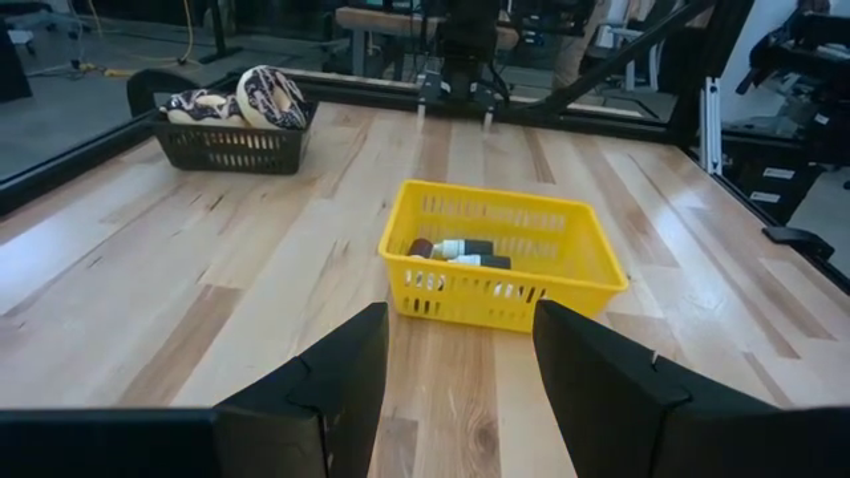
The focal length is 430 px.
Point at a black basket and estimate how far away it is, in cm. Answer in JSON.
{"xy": [205, 148], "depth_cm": 44.1}
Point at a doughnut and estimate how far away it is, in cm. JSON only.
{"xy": [270, 98], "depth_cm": 45.2}
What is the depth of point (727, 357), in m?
0.299
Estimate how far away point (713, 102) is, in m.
0.633
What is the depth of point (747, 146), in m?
0.687
